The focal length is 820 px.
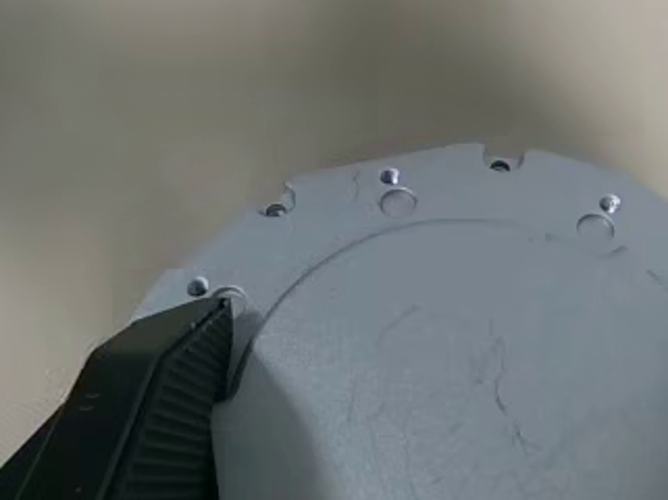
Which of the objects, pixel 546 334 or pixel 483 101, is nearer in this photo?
pixel 546 334

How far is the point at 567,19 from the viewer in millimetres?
166

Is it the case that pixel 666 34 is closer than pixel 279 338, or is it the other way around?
pixel 279 338

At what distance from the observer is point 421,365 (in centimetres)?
9.1

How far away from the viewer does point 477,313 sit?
9.4 cm

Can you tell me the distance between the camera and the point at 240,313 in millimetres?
99

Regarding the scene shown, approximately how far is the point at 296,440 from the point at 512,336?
27 mm

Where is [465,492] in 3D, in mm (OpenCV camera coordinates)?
(13, 25, 83)

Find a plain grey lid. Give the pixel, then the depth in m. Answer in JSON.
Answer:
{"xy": [473, 467], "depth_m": 0.084}

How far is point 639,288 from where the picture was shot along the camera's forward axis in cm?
9.5

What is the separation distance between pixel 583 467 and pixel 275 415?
0.033 metres

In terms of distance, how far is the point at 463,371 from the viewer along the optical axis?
9.0cm

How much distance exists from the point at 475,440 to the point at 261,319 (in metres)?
0.029

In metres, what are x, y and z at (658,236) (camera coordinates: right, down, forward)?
(0.042, -0.002, 0.103)

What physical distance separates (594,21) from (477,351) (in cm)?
10.1

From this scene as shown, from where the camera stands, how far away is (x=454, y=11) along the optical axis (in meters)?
0.168

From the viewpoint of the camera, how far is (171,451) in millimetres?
75
